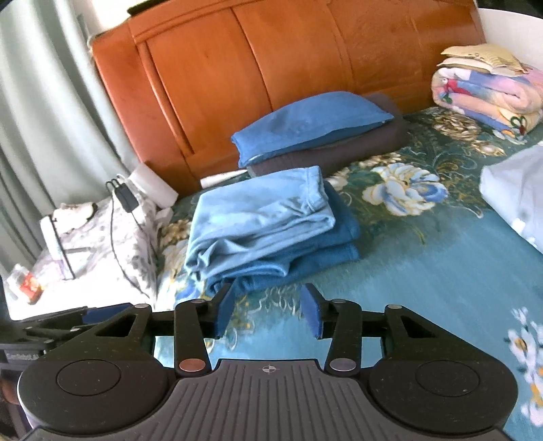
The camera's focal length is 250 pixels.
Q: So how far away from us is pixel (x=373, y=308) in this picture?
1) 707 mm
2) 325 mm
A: 2
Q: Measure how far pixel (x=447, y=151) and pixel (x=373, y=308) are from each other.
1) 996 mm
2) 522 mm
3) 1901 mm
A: 2
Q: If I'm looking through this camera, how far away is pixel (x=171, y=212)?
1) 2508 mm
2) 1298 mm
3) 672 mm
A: 3
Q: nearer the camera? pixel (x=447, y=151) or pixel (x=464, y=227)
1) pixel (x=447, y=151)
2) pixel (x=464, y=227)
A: 2
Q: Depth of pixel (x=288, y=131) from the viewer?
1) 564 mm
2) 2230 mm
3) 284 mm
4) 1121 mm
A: 1
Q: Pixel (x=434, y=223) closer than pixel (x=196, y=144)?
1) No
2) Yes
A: 2
